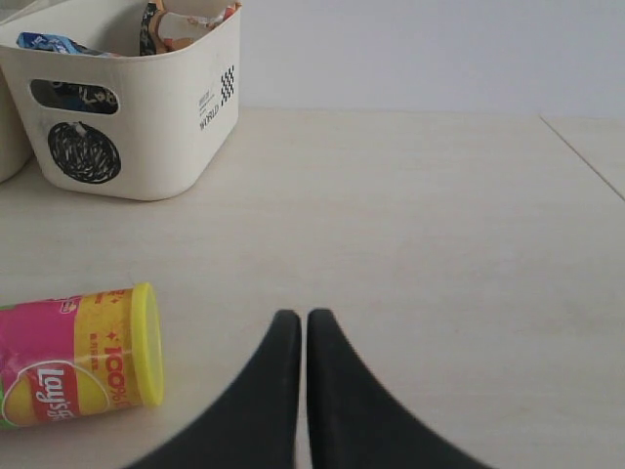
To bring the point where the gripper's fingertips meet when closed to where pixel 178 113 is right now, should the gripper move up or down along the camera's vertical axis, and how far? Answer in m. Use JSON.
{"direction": "up", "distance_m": 0.120}

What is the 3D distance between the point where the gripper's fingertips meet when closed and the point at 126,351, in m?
0.167

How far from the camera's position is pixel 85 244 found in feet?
1.345

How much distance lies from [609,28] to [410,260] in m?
0.453

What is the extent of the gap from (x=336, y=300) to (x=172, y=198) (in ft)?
0.672

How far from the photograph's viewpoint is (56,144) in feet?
1.424

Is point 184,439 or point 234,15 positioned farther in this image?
point 234,15

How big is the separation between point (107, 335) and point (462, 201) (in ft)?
1.185

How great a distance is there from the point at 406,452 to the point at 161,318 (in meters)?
0.313

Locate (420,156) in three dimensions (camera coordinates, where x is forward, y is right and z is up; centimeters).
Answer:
(57.0, 13.0, 6.7)

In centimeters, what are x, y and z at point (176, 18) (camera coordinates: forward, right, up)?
(53.1, -14.7, 21.4)

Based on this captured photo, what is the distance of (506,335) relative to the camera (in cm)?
34.8

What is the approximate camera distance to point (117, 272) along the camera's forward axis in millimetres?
385

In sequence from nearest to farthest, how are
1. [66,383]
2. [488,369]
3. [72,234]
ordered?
1. [66,383]
2. [488,369]
3. [72,234]

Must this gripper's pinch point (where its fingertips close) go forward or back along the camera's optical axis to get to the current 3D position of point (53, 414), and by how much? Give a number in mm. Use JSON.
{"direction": "forward", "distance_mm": 129}

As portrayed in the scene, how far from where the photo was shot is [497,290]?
0.385 m

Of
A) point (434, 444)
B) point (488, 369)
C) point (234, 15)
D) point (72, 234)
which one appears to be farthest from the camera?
point (234, 15)

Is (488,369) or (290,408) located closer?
(290,408)

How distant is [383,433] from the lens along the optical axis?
6.7 centimetres

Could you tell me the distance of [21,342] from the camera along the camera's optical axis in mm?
244

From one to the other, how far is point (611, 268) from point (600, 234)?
4.9 cm

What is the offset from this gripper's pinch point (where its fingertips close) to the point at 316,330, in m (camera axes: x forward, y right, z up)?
(-0.017, 0.002, 0.007)

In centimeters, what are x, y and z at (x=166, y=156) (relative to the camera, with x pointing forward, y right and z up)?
(44.0, -13.2, 5.2)

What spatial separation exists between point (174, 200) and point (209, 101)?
106 mm

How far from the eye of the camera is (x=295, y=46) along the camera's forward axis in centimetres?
62.5

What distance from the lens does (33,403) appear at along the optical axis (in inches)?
9.55

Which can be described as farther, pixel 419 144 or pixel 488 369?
pixel 419 144
